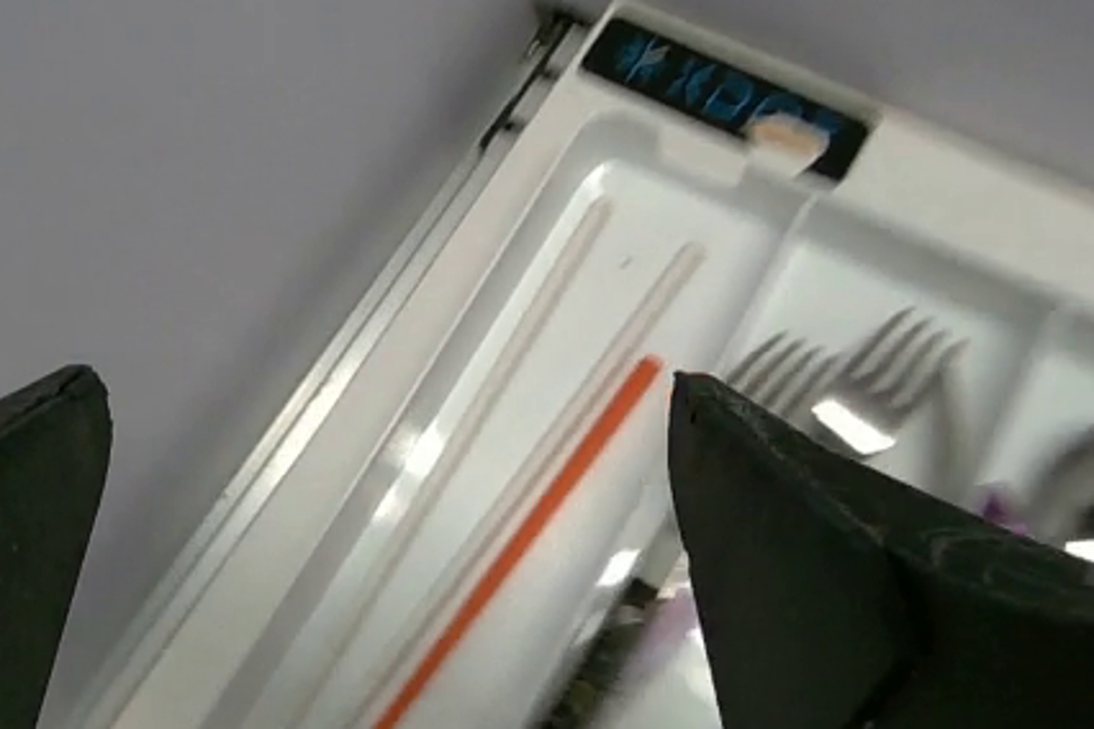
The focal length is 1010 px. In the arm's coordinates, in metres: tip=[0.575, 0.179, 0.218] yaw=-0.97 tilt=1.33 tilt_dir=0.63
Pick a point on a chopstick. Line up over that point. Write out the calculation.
Chopstick: pixel (648, 370)
Spot straight below the gripper: (495, 594)
Error right in the image ≈ 0.055 m
Error up in the image ≈ 0.071 m
Image right, in the arm's axes = (cos(yaw), sin(yaw)) = (cos(-0.97), sin(-0.97)) = (0.565, -0.825)
Image up, in the arm's axes = (-sin(yaw), cos(yaw)) = (0.825, 0.565)
Move = error right × image right + error up × image up = 0.055 × (0.565, -0.825) + 0.071 × (0.825, 0.565) = (0.090, -0.005) m
Target = tip + move = (0.575, 0.179) + (0.090, -0.005) = (0.665, 0.174) m
Distance to move = √(0.090² + (-0.005)²) = 0.090 m
Lined up to begin with (within 0.02 m)? 0.090 ≥ 0.02, so no
